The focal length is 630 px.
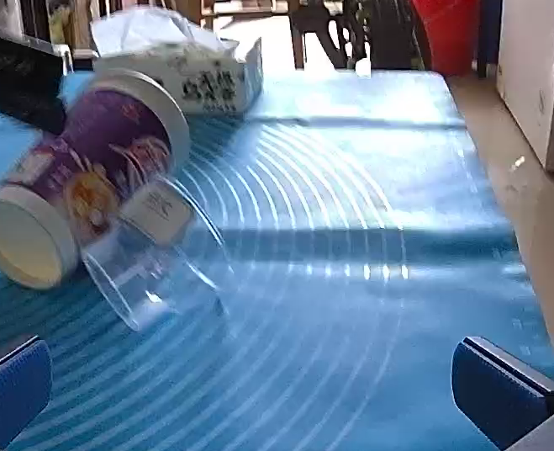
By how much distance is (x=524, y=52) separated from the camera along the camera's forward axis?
1.524 meters

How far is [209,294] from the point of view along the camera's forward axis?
294mm

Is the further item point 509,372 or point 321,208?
point 321,208

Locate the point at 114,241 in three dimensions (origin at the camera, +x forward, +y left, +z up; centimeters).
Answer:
(25.6, 6.8, -0.7)

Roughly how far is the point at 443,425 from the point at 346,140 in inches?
10.62

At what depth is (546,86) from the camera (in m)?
1.353

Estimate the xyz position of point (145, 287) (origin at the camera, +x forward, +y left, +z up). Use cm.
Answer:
(26.0, 5.5, -2.6)

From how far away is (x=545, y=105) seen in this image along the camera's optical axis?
1351mm

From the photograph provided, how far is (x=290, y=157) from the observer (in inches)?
16.72

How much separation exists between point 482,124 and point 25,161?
1560mm

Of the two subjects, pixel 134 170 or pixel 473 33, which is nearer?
pixel 134 170

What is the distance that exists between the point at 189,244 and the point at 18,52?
0.530ft

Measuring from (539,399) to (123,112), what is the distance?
11.08 inches

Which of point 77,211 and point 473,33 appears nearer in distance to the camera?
point 77,211

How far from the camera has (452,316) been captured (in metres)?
0.272

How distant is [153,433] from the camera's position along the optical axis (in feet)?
0.714

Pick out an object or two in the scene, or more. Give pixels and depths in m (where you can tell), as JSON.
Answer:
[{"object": "blue mat", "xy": [348, 280], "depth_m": 0.300}, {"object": "clear plastic cup", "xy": [163, 263]}]

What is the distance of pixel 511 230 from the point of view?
0.331m
